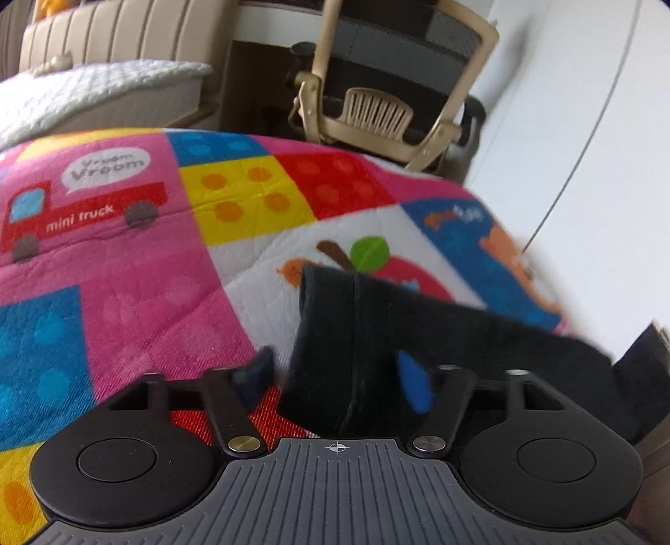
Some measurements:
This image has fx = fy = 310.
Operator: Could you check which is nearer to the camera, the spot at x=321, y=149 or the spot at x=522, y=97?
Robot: That would be the spot at x=321, y=149.
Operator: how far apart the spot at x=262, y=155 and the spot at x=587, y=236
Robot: I get 471 mm.
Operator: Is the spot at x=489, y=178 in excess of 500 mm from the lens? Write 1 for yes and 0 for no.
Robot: 1
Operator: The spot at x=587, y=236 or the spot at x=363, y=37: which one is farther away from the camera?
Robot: The spot at x=363, y=37, by depth.
